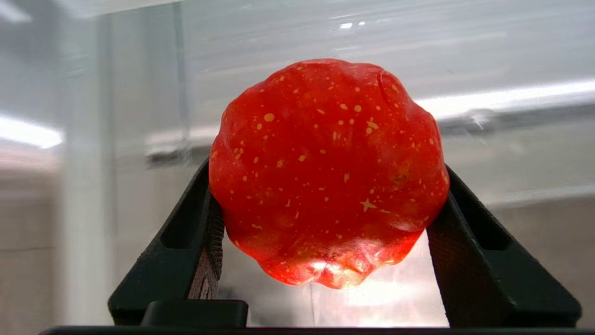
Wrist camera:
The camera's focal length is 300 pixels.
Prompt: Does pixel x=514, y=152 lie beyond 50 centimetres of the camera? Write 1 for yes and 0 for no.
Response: 0

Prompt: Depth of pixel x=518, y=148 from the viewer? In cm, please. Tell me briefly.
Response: 25.9 centimetres or so.

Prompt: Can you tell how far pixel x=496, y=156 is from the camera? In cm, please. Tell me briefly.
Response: Its depth is about 26.0 centimetres.

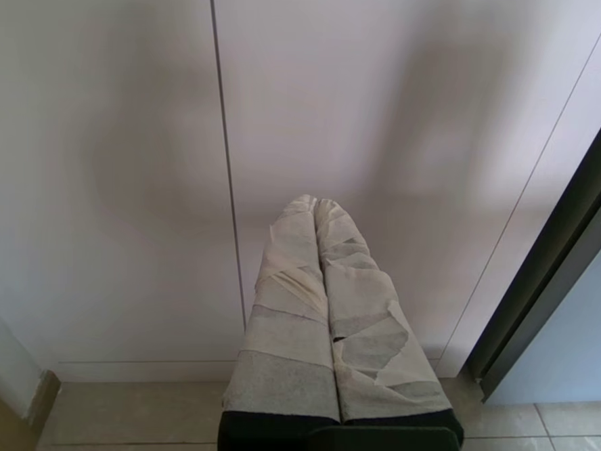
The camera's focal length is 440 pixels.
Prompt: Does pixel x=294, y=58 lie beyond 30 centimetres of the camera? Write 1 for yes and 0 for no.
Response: 1

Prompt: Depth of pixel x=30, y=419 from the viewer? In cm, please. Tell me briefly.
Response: 90.3 centimetres or so.

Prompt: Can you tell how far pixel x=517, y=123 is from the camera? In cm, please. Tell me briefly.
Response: Its depth is about 63.1 centimetres.

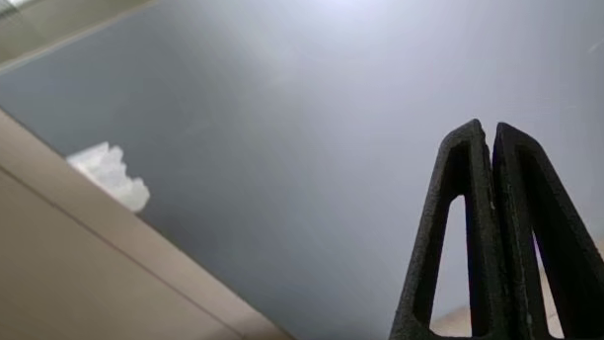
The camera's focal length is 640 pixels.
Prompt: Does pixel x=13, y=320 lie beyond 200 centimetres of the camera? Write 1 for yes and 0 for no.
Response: 0

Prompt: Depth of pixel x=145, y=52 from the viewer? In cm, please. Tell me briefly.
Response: 51.0 centimetres or so.

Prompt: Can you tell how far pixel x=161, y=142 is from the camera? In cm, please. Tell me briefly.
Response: Its depth is about 58.6 centimetres.

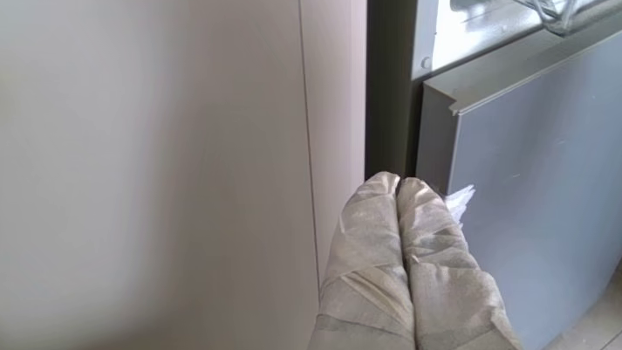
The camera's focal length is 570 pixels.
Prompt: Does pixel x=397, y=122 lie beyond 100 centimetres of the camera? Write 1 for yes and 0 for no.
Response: 0

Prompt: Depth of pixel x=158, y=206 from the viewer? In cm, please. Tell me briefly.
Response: 46.0 centimetres or so.

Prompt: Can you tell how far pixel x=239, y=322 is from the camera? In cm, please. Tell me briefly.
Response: Its depth is about 60.5 centimetres.

